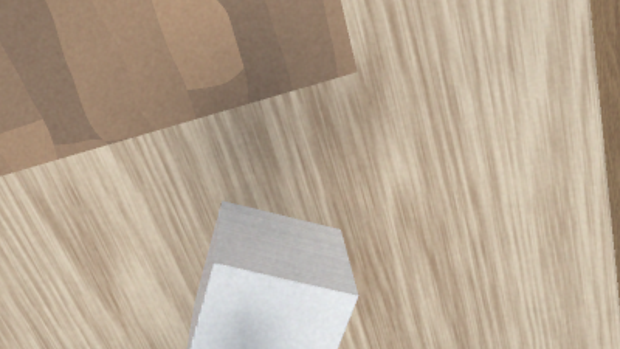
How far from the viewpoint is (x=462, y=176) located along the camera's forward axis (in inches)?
9.40

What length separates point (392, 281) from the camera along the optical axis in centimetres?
25.4

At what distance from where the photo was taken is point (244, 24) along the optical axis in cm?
21.1

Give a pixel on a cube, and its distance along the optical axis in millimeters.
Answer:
[270, 306], 197 millimeters

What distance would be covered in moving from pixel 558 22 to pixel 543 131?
1.54 inches

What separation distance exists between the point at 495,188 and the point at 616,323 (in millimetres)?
90

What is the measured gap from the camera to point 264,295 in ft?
0.642

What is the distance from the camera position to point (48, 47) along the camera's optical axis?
0.208 metres

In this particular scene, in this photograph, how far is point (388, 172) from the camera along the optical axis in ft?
0.774

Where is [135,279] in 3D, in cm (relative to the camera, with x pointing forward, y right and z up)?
(24.5, -7.2, -4.3)

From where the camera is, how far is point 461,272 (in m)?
0.255

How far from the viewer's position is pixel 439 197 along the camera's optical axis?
242 millimetres

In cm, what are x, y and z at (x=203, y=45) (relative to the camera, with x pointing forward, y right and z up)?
(21.2, -3.7, 4.5)
